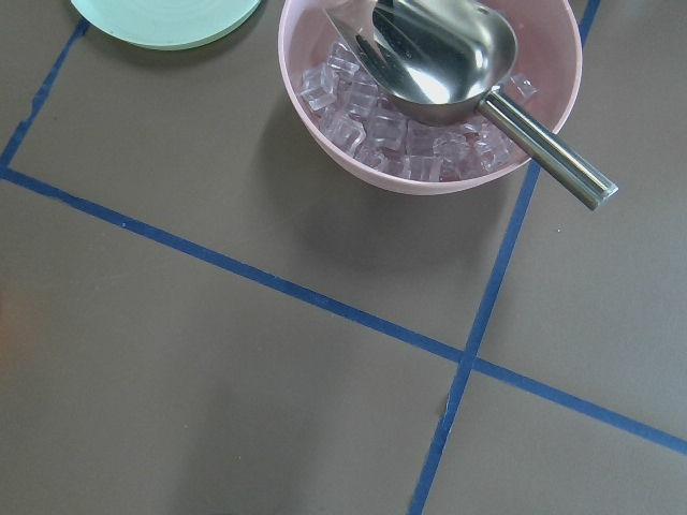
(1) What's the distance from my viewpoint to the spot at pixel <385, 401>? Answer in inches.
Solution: approximately 14.6 inches
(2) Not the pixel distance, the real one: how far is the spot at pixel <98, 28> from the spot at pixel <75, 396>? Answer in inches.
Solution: approximately 11.6 inches
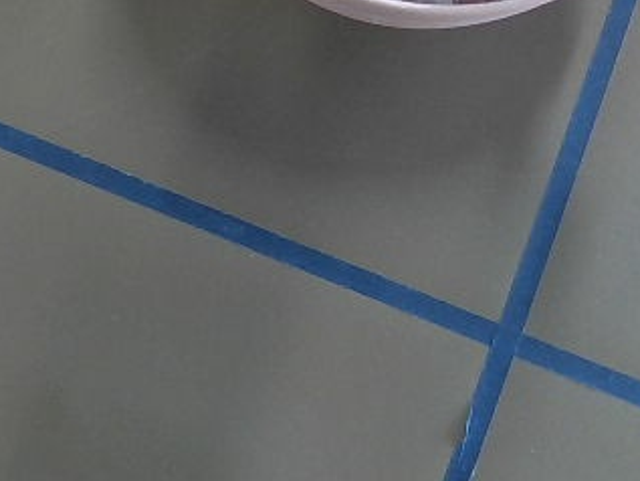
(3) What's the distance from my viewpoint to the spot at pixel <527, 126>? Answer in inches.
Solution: approximately 15.6 inches
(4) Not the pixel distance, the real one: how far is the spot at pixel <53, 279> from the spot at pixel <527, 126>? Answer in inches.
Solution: approximately 8.1 inches
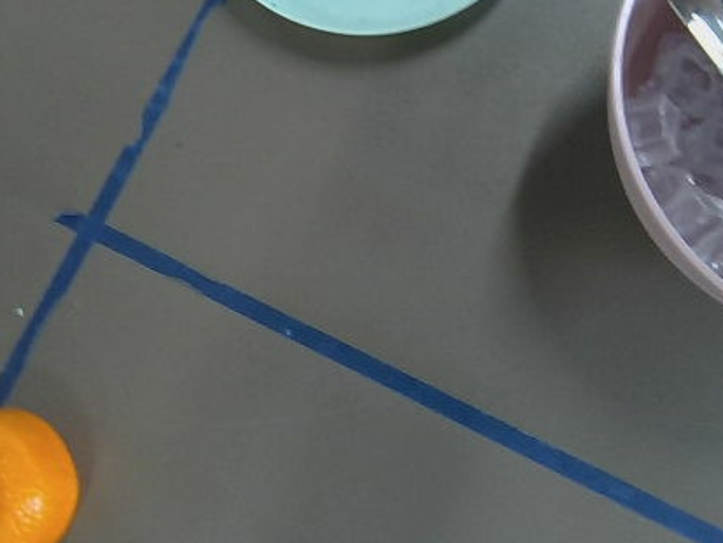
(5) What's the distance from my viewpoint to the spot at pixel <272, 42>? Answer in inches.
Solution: approximately 16.1 inches
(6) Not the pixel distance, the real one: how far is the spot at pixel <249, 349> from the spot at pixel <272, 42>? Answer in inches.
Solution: approximately 6.1 inches
